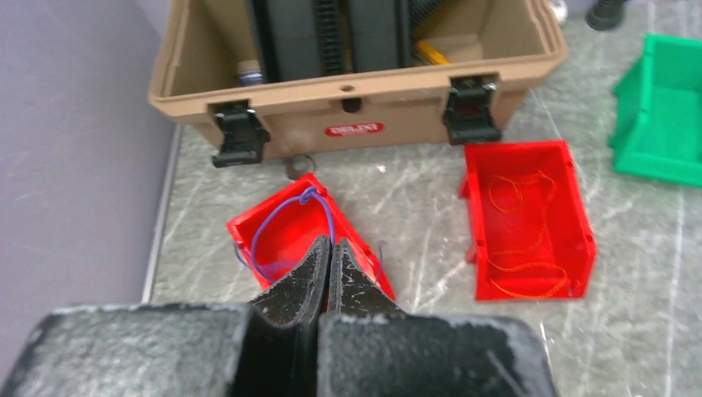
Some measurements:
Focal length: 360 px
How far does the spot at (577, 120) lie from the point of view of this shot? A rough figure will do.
0.51 meters
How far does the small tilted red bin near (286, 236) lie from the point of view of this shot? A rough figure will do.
0.49 meters
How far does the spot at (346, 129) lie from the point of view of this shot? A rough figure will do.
0.47 meters
